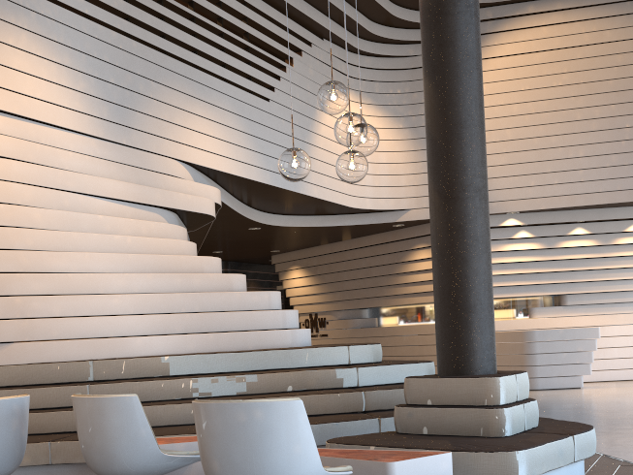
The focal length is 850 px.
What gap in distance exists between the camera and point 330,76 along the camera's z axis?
41.8 feet

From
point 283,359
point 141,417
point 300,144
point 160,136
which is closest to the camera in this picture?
point 141,417

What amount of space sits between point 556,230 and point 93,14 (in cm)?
840

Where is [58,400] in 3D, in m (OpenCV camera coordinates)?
(-1.96, 1.23, 6.30)

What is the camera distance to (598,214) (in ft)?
44.4

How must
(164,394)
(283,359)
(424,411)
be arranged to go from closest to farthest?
(424,411)
(164,394)
(283,359)

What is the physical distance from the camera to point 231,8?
10.4m

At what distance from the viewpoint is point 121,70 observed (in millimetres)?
8147

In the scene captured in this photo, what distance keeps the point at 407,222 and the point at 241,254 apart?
465 cm

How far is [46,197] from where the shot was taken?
22.9 ft

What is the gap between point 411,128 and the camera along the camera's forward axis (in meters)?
13.7

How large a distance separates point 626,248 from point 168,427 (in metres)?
9.73

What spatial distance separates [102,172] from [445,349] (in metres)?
3.78

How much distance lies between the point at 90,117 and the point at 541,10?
26.5ft

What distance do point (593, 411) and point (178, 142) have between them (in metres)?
5.39

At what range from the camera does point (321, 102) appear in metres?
4.47

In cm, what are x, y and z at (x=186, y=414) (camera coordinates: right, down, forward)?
(-98, 134, 634)

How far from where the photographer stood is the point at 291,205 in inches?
489

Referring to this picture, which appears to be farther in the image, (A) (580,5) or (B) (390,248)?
(B) (390,248)

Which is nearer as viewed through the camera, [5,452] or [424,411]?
[5,452]

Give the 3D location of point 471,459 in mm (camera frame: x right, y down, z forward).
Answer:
(836, 1189, 4551)

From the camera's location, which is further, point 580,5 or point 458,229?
point 580,5

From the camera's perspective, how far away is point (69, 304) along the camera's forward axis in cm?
672
